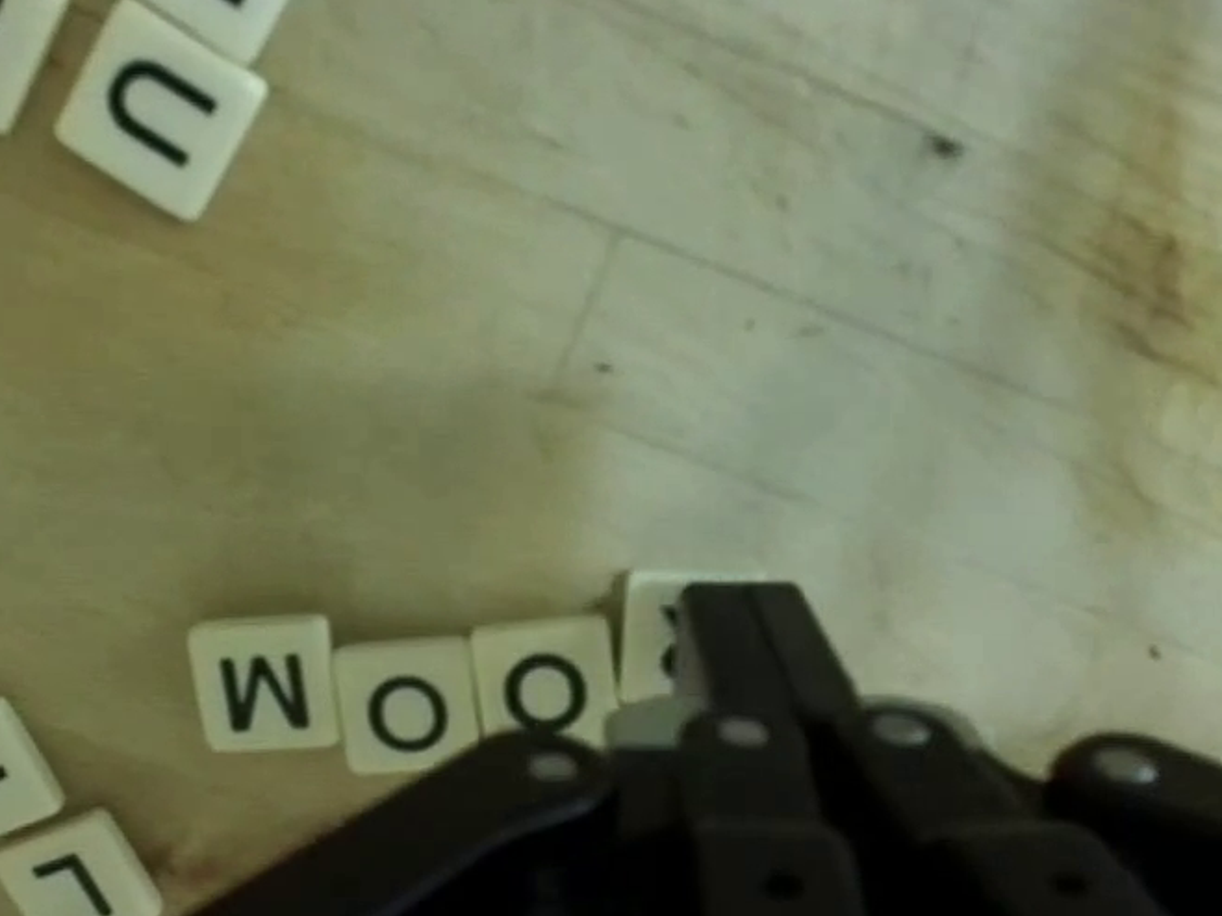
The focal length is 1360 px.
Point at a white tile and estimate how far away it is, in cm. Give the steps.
Location: (160, 106)
Endpoints: (84, 66), (233, 156)
Size in pixels = sqrt((233 - 84)^2 + (156 - 66)^2) = 174 px
True size ≈ 1.9 cm
Distance from the camera = focal length * true size / size in pixels = 1360 * 1.9 / 174 = 14.9 cm
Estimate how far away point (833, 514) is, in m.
0.175
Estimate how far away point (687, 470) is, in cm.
17.3
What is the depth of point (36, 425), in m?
0.174
